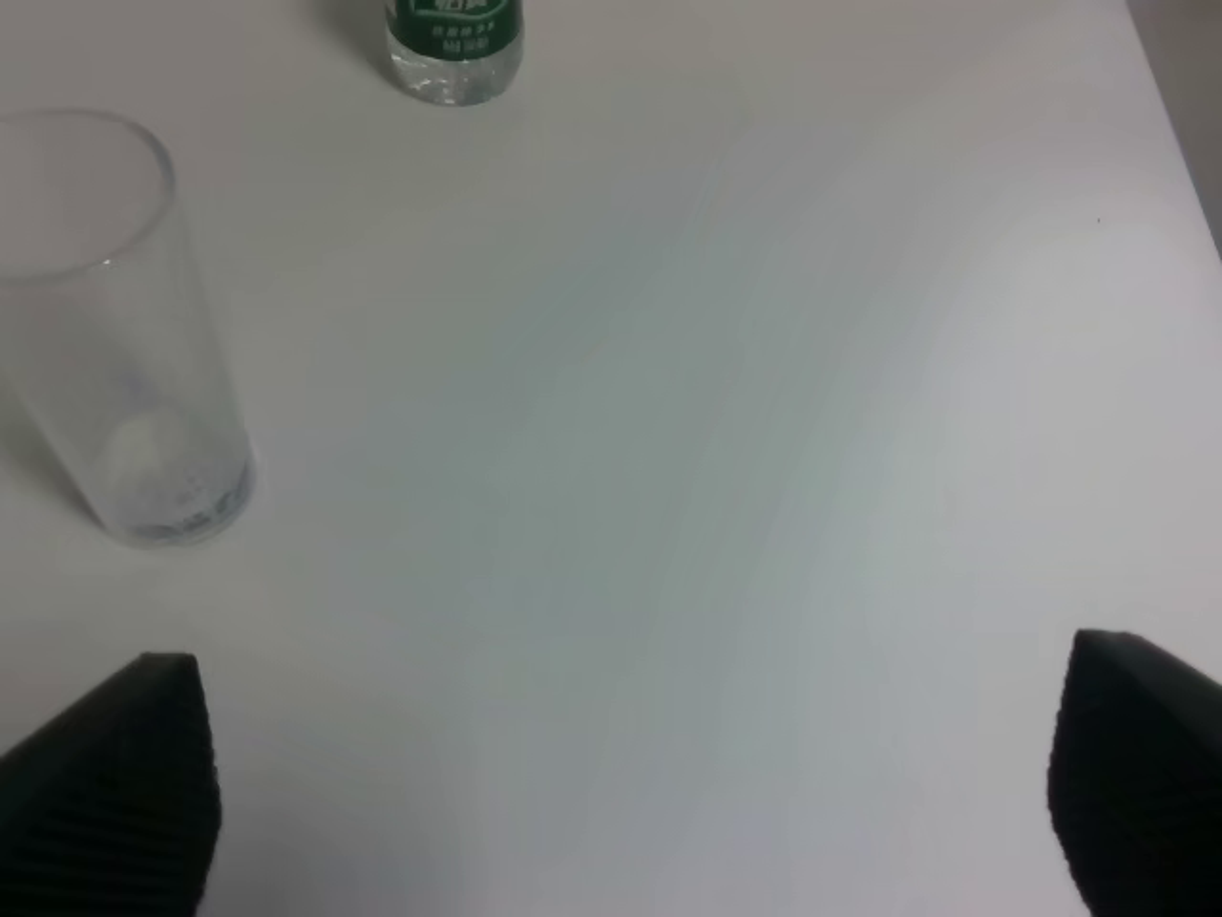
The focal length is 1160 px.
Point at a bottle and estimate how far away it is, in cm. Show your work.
Pixel: (455, 48)
Endpoints: (390, 52), (522, 52)
Size in pixels = 522 - 390 = 132 px
True size ~ 5.8 cm
Distance from the camera = focal length * true size / size in pixels = 1160 * 5.8 / 132 = 51.0 cm
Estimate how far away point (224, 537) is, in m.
0.389
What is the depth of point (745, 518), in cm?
40.1
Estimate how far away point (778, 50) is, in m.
0.571
